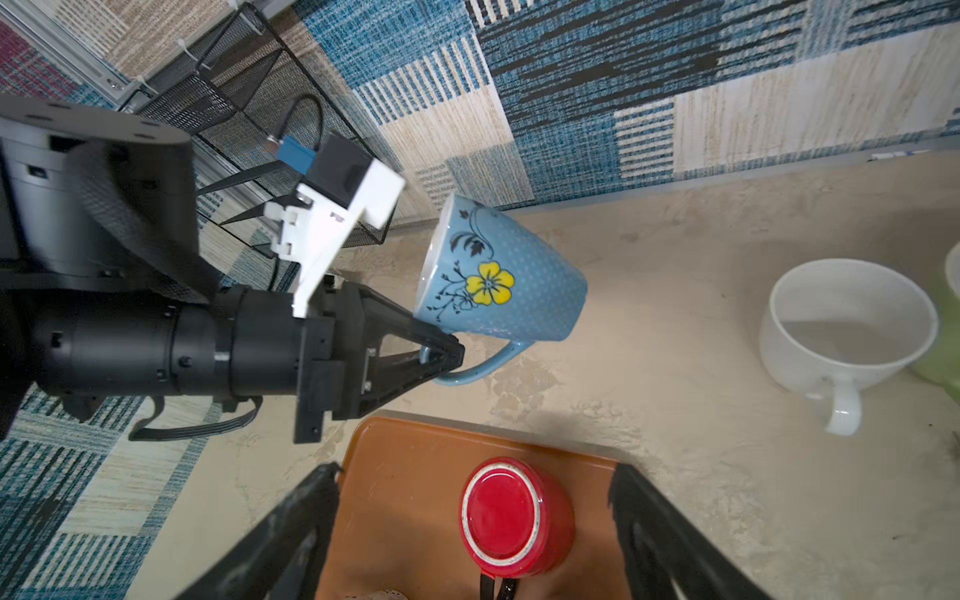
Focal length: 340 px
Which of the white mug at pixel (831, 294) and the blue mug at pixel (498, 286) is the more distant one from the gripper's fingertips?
white mug

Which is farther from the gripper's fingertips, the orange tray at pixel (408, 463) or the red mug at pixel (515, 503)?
orange tray

